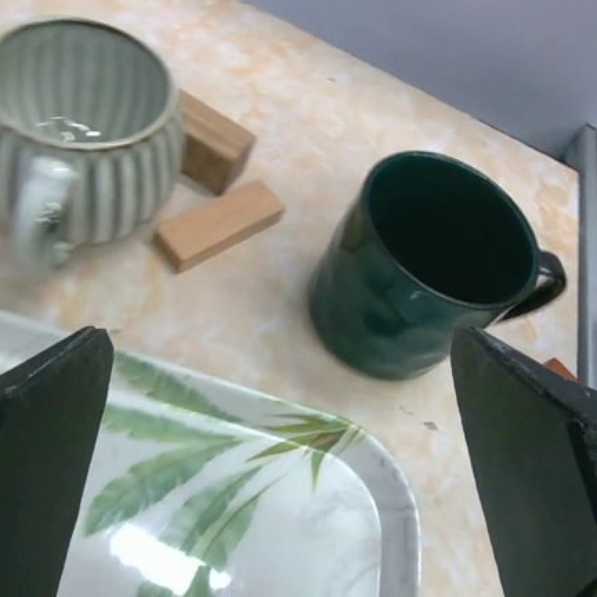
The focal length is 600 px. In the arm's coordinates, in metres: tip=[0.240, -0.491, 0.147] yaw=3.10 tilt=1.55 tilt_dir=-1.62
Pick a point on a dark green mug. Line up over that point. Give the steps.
Dark green mug: pixel (434, 264)
Where the gripper would land: (191, 498)
Offset right in the picture ≈ 0.114 m
Offset up in the picture ≈ 0.124 m
Picture right, in the arm's axes = (cos(yaw), sin(yaw)) = (cos(3.10), sin(3.10)) = (-0.999, 0.042)
Picture up, in the arm's axes = (-sin(yaw), cos(yaw)) = (-0.042, -0.999)
Move = offset right × picture right + offset up × picture up = 0.114 × (-0.999, 0.042) + 0.124 × (-0.042, -0.999) = (-0.119, -0.119) m
New position = tip + move = (0.240, -0.491) + (-0.119, -0.119) = (0.121, -0.610) m
Length of the move = √((-0.119)² + (-0.119)²) = 0.168 m
Lined up already (within 0.02 m)? 0.168 ≥ 0.02, so no
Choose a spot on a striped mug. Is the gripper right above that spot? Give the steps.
Striped mug: pixel (72, 126)
Where the gripper would land: (191, 498)
Offset right in the picture ≈ -0.087 m
Offset up in the picture ≈ 0.188 m
Picture right, in the arm's axes = (cos(yaw), sin(yaw)) = (cos(3.10), sin(3.10)) = (-0.999, 0.042)
Picture up, in the arm's axes = (-sin(yaw), cos(yaw)) = (-0.042, -0.999)
Move = offset right × picture right + offset up × picture up = -0.087 × (-0.999, 0.042) + 0.188 × (-0.042, -0.999) = (0.079, -0.191) m
New position = tip + move = (0.240, -0.491) + (0.079, -0.191) = (0.319, -0.682) m
Length of the move = √(0.079² + (-0.191)²) = 0.207 m
Lined up (within 0.02 m)? 0.207 ≥ 0.02, so no
